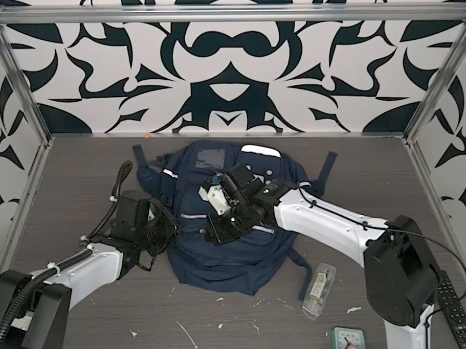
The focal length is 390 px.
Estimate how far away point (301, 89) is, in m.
1.180
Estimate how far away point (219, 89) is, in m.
1.163
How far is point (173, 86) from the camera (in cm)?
115.8
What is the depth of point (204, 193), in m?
0.865
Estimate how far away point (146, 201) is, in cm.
74.1
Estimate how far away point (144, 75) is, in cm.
111.7
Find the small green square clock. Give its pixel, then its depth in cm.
(344, 338), 82.7 cm
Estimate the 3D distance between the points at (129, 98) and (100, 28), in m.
0.228
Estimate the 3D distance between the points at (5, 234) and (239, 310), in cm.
66.6
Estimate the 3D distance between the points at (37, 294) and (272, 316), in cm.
55.6
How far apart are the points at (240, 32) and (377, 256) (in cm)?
72.0
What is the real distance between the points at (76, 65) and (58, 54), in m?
0.053
